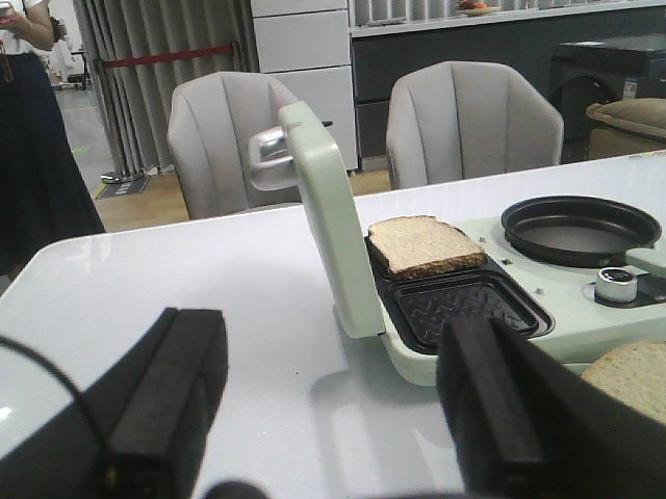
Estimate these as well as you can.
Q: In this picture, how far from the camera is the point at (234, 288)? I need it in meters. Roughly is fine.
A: 0.68 m
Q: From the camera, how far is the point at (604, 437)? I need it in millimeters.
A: 69 mm
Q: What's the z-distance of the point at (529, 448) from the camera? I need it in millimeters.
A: 80 mm
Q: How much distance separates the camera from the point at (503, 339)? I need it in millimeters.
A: 102 mm
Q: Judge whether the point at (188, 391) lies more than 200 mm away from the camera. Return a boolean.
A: false
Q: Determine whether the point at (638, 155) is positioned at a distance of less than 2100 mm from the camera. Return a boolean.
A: true
